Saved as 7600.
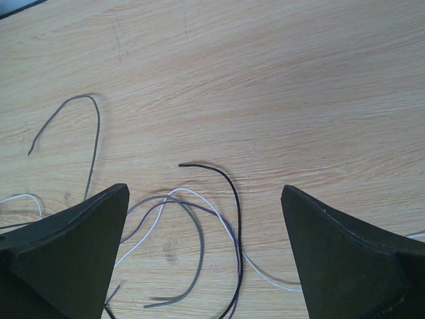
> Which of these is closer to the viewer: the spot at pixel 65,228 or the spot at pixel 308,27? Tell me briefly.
The spot at pixel 65,228, by the look of it.
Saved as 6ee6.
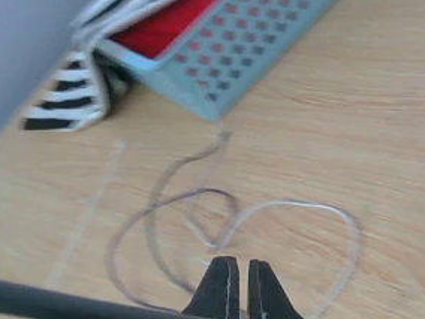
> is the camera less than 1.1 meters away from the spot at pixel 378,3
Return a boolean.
true
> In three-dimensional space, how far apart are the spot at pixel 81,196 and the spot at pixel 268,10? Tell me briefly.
Roughly 0.248 meters.
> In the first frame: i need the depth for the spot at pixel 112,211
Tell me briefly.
Approximately 0.124 meters.
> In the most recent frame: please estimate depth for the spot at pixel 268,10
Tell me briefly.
Roughly 0.514 meters.
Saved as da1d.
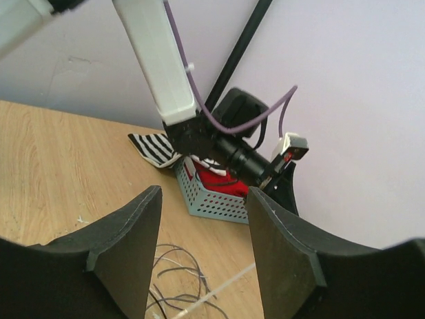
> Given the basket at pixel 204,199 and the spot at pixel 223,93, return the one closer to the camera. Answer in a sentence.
The basket at pixel 204,199 sits closer.
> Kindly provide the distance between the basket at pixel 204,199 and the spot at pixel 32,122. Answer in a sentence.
My estimate is 0.438 meters.
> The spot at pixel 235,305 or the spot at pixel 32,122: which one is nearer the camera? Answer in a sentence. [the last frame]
The spot at pixel 235,305 sits closer.
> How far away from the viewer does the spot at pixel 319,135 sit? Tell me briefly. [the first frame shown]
Approximately 0.272 meters.
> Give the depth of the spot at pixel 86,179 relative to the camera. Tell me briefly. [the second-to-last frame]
Looks like 0.593 meters.
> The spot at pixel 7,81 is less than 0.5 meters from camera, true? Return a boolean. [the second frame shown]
false
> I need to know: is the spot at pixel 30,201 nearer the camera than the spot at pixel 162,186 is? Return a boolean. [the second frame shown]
false
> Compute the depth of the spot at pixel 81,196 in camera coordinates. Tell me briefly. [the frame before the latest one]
Somewhere near 0.575 meters.
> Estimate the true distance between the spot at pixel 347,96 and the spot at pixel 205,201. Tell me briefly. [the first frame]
Straight line: 0.178 meters.
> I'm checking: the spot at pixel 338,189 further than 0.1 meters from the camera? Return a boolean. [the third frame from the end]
true
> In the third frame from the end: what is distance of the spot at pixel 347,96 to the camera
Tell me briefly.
0.272 meters.
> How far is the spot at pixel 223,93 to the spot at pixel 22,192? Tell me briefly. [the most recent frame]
About 0.771 meters, straight-line.
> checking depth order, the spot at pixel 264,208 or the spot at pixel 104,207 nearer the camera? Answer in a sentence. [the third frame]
That would be the spot at pixel 264,208.
